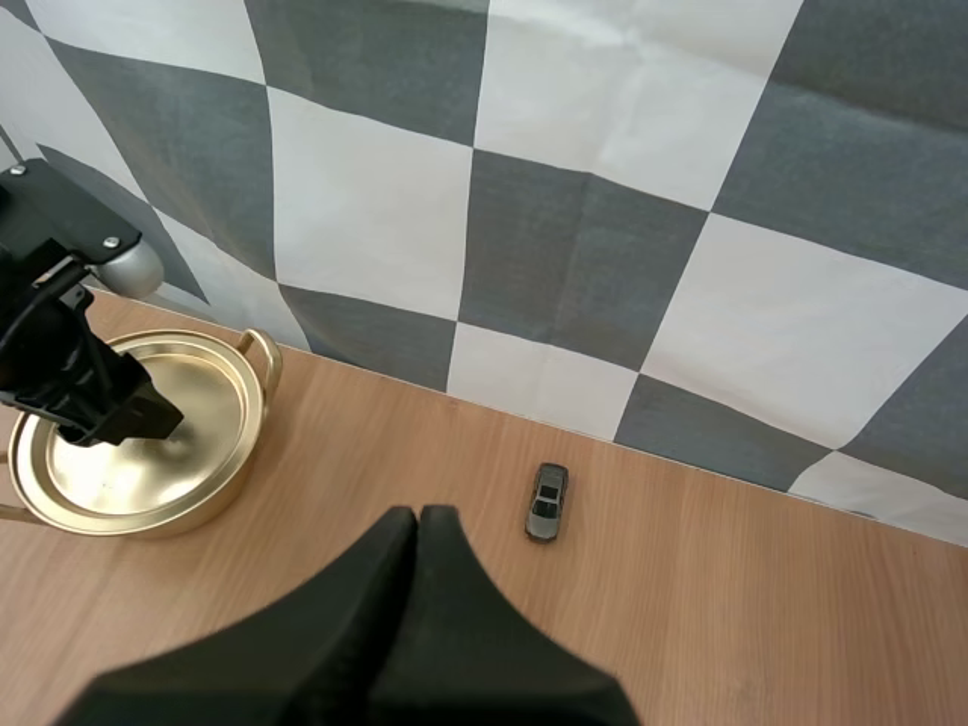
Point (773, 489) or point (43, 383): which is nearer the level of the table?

point (773, 489)

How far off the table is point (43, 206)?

approximately 258mm

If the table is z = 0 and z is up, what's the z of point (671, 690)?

approximately 0mm

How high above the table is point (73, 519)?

approximately 71mm

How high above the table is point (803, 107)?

approximately 302mm

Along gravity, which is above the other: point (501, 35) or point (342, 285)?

point (501, 35)

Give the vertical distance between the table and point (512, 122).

approximately 249mm

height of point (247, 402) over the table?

approximately 70mm

